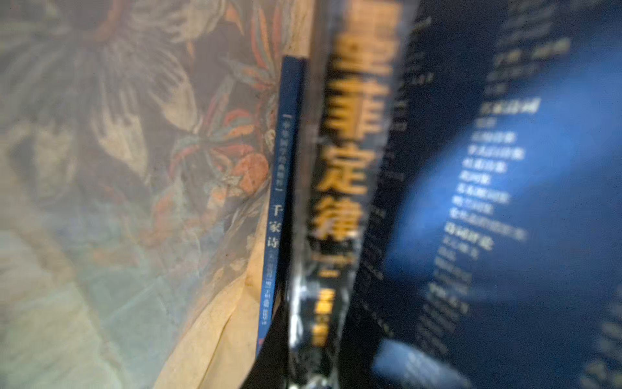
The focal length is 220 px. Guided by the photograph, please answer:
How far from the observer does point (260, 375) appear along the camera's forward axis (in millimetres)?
59

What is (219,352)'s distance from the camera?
8.05 inches

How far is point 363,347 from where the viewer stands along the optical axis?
0.245 ft

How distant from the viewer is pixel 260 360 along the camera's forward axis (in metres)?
0.06

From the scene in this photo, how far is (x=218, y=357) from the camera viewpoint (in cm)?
20.1

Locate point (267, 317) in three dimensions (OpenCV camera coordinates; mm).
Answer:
(-20, 58, 106)

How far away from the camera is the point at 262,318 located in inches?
4.22

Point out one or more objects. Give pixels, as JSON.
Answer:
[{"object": "navy cover", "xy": [504, 202]}]

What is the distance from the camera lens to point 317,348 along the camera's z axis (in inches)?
2.56

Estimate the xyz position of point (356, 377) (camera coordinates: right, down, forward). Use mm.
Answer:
(13, 47, 59)

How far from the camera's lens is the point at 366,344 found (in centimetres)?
7.8
